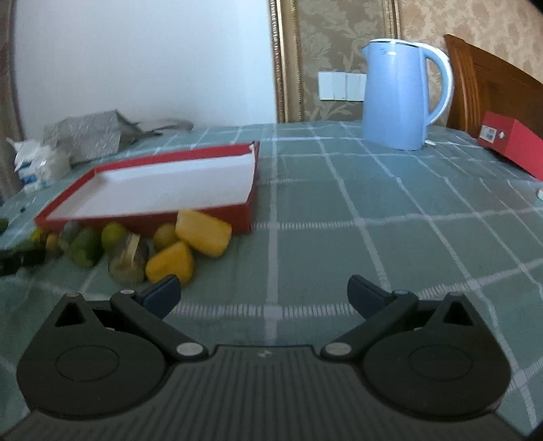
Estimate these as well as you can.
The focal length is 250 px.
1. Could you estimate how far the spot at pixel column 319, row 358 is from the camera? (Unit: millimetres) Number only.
54
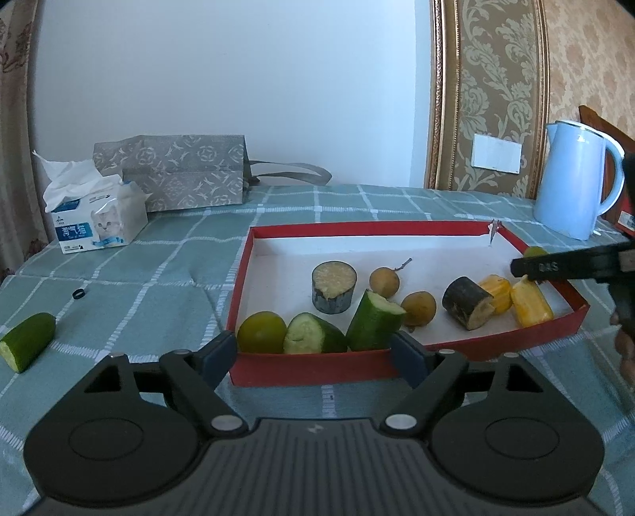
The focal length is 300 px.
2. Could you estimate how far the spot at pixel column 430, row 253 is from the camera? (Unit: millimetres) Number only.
335
